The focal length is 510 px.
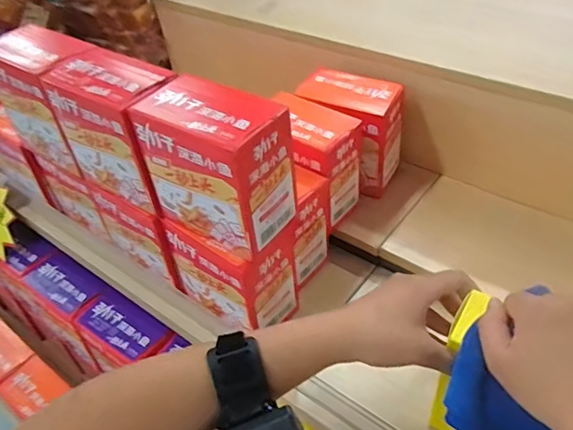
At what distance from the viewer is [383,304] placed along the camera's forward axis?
0.380m

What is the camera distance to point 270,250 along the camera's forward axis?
48.4 centimetres

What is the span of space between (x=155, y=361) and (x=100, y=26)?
0.762 meters

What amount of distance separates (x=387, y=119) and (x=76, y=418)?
43.2 cm

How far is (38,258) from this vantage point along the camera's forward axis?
77.2cm

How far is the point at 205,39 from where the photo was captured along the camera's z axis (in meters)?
0.920

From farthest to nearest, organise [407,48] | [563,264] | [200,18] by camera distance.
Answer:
[200,18]
[407,48]
[563,264]

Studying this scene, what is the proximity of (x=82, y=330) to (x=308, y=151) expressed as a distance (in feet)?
1.258

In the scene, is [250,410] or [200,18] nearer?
[250,410]

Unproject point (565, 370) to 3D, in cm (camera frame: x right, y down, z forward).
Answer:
(17.2, 9.5, 30.8)

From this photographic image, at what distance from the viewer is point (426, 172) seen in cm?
68.6

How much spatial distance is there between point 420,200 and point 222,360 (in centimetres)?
38.3

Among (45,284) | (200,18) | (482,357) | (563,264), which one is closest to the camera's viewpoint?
(482,357)

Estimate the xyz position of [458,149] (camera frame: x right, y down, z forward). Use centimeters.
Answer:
(22.6, -8.6, 66.7)

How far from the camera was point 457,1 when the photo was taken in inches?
31.18

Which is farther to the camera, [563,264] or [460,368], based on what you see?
[563,264]

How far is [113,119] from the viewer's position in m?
0.460

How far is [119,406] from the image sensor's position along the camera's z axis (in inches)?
13.92

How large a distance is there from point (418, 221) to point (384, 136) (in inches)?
4.46

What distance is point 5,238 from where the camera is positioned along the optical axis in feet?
2.589

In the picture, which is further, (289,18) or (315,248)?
(289,18)

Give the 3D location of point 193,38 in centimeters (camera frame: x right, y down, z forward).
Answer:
(-16.3, -31.2, 91.8)

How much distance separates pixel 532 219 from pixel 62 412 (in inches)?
20.10
